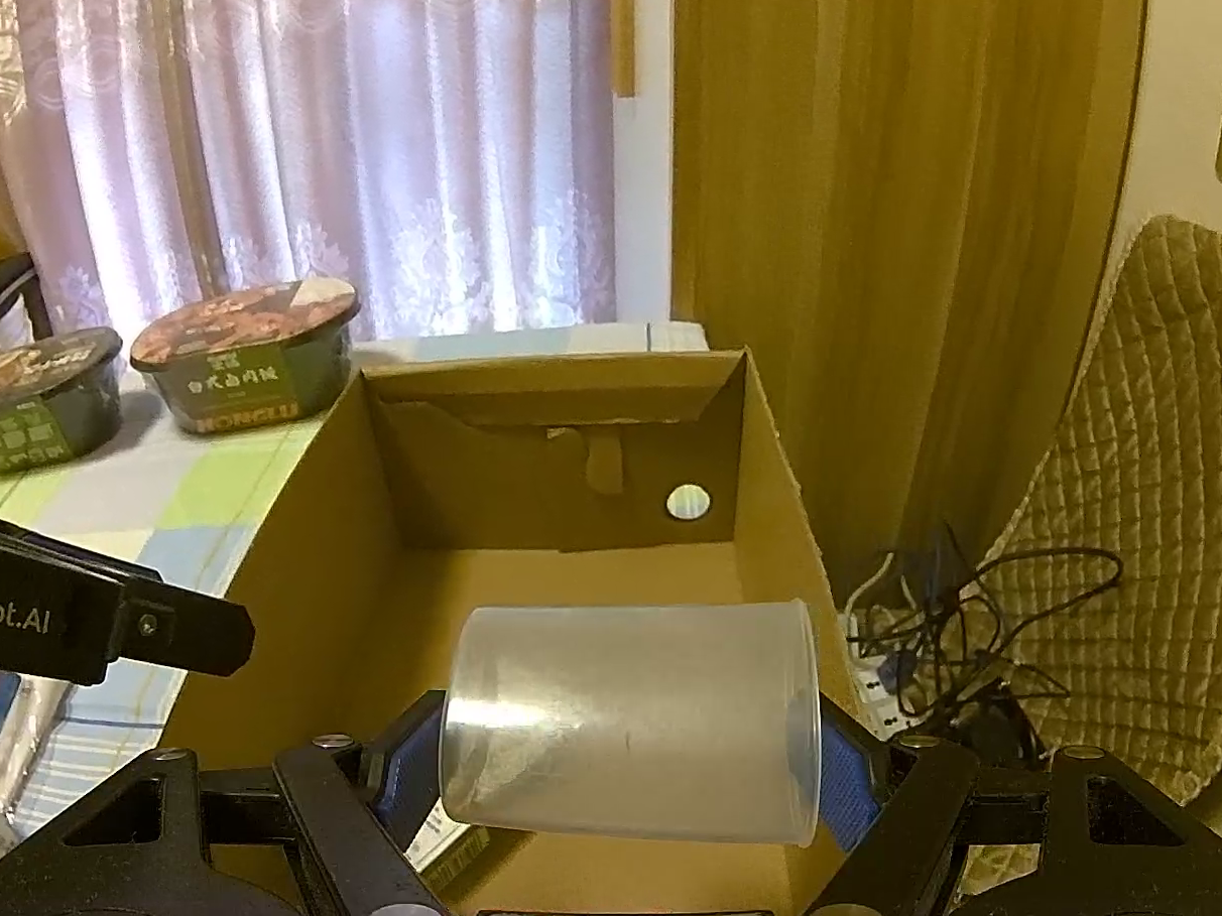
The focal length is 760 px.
- Measured from the camera, is the translucent plastic cup located at x=623, y=721 farther or closer than the brown cardboard box located at x=450, y=489?
= closer
- To get to the brown cardboard box located at x=450, y=489, does the translucent plastic cup located at x=623, y=721 need to travel up or down in the frame?
= up
